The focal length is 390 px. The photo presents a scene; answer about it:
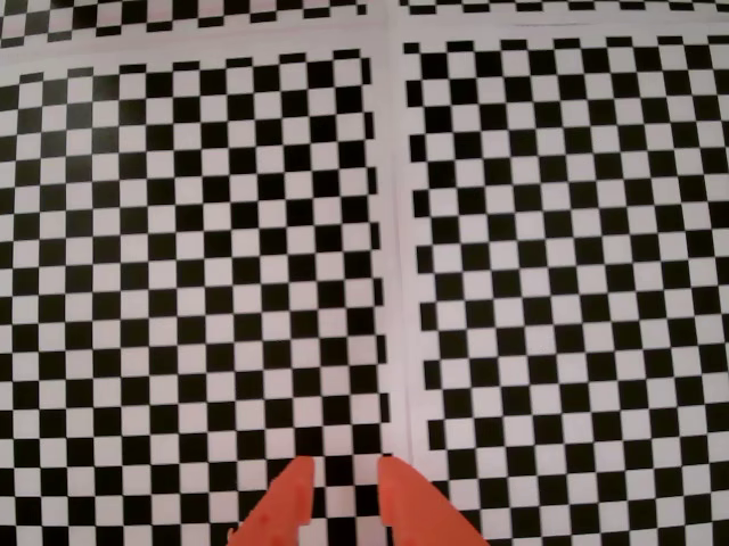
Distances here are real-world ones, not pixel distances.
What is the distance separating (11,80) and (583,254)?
14.2 cm

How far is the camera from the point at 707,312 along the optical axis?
89 millimetres

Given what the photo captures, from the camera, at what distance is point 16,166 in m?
0.092

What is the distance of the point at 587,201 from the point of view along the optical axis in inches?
3.56

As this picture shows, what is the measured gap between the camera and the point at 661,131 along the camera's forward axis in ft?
0.301

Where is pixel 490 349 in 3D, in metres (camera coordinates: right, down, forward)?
(0.028, 0.016, 0.088)

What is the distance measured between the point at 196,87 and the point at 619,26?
0.102 metres

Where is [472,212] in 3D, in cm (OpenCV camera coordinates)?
(2.5, -1.5, 9.1)

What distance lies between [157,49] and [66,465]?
0.322ft

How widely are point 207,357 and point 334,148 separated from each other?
0.056m

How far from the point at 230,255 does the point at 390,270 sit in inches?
1.44

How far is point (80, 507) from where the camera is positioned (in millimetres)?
87

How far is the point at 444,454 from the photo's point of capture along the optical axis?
8.7 cm

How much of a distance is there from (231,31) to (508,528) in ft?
0.425

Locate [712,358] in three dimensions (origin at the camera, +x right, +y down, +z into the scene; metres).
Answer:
(0.079, 0.018, 0.088)

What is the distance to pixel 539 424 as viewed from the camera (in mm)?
87

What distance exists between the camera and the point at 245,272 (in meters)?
0.090

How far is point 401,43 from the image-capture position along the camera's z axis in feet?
0.307
